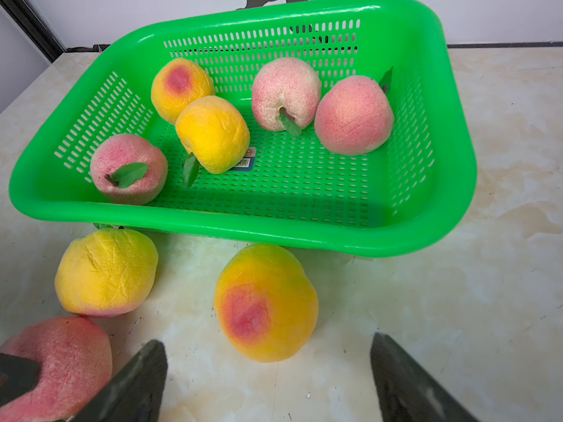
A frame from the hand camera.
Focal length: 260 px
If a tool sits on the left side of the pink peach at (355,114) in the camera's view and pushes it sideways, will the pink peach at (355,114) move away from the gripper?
yes

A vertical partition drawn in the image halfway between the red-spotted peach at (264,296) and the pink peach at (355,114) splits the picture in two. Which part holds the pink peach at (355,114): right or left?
right

